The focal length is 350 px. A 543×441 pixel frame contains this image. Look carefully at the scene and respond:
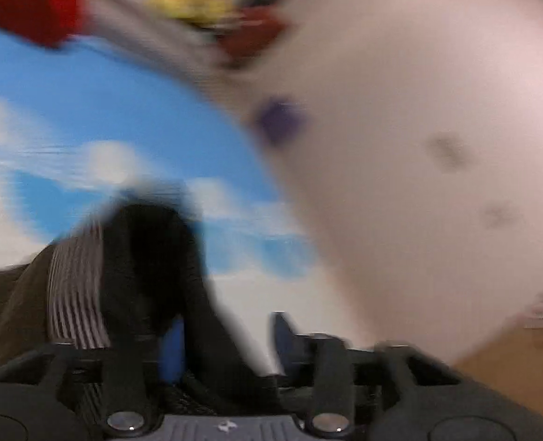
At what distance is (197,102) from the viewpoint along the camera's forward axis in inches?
48.09

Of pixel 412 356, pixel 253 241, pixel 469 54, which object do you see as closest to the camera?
pixel 412 356

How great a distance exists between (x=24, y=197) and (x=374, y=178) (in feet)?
4.543

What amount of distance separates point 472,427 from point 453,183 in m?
1.509

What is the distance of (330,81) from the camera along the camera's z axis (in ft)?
5.361

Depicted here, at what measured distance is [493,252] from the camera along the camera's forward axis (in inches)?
48.88

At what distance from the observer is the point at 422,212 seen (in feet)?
4.608

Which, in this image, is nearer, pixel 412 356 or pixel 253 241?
pixel 412 356

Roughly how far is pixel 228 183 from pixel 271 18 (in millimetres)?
1019

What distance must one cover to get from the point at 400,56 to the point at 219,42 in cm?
87.6

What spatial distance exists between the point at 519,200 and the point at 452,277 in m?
0.449

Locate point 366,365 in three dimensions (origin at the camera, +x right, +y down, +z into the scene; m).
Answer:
(0.028, 0.041, 0.092)

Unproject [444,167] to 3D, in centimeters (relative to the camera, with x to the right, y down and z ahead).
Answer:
(75.3, -23.2, 137.3)

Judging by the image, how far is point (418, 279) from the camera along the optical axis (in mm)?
1384

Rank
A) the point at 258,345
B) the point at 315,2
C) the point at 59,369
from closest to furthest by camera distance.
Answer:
the point at 59,369 → the point at 258,345 → the point at 315,2

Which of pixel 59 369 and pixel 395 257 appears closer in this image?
pixel 59 369

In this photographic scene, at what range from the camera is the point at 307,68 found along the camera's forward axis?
5.508ft

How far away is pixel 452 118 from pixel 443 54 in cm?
33.5

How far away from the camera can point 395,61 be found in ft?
4.883

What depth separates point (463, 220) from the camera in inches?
51.90

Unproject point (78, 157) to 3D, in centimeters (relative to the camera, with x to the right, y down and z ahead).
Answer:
(-33.3, -11.5, 53.7)

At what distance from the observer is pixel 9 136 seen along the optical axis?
16.72 inches

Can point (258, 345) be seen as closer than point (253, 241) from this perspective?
Yes
